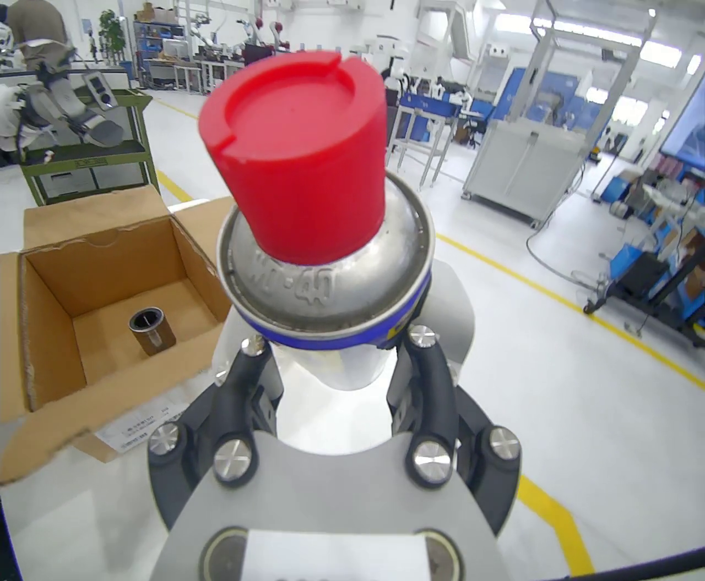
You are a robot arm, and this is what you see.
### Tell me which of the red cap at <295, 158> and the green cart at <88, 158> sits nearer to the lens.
the red cap

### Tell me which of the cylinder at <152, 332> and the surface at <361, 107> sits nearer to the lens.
the surface at <361, 107>

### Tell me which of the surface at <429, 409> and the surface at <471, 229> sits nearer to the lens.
the surface at <429, 409>

